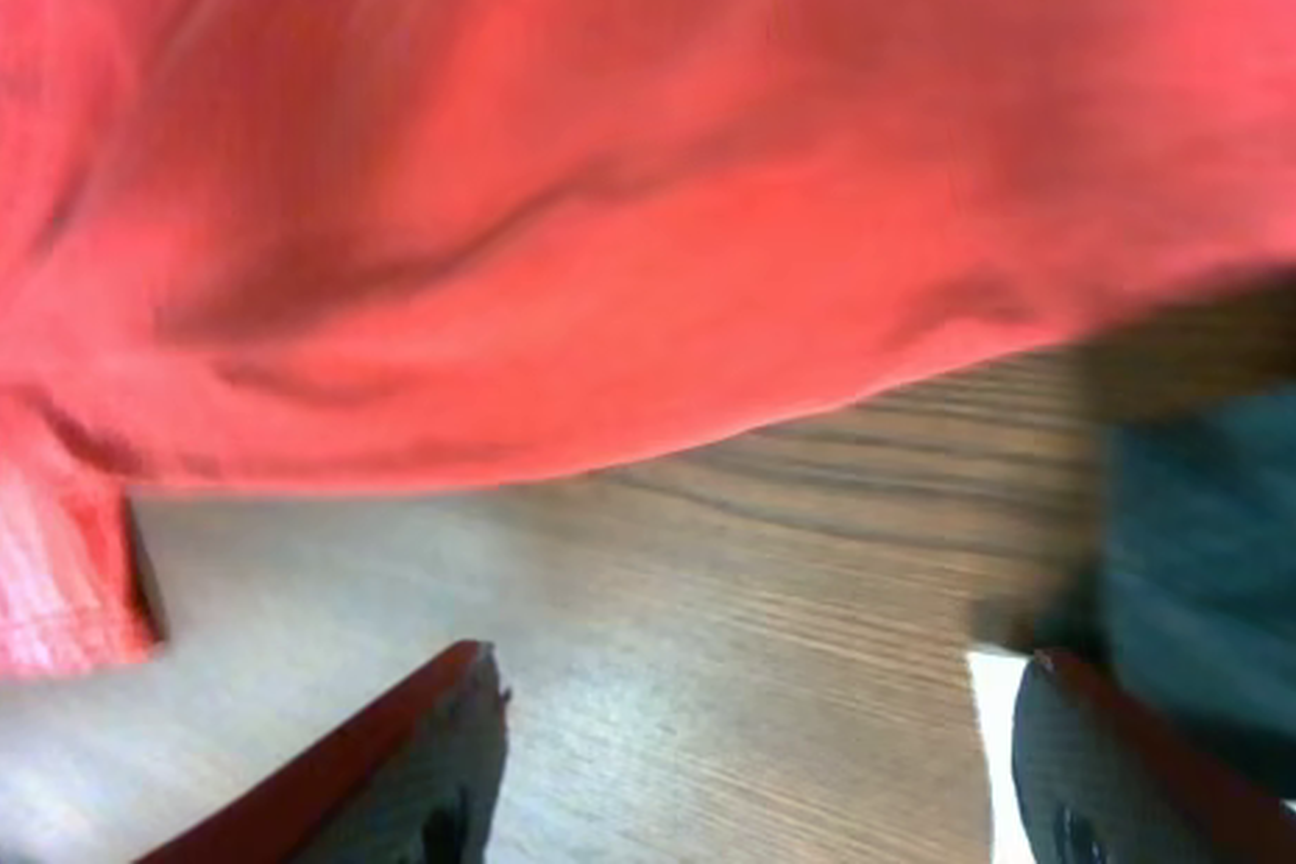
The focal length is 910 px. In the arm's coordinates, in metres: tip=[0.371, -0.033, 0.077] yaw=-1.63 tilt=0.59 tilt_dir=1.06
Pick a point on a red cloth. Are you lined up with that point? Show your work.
Red cloth: at (436, 171)
Spot straight below the gripper: (1002, 473)
Offset right in the image ≈ -0.152 m
Offset up in the image ≈ 0.057 m
Image right, in the arm's axes = (cos(yaw), sin(yaw)) = (cos(-1.63), sin(-1.63)) = (-0.059, -0.998)
Image up, in the arm's axes = (-sin(yaw), cos(yaw)) = (0.998, -0.059)
Move = offset right × image right + offset up × image up = -0.152 × (-0.059, -0.998) + 0.057 × (0.998, -0.059) = (0.066, 0.148) m
Goal = tip + move = (0.371, -0.033) + (0.066, 0.148) = (0.437, 0.115) m
Distance to move = √(0.066² + 0.148²) = 0.162 m
Lined up (within 0.02 m)? 0.162 ≥ 0.02, so no
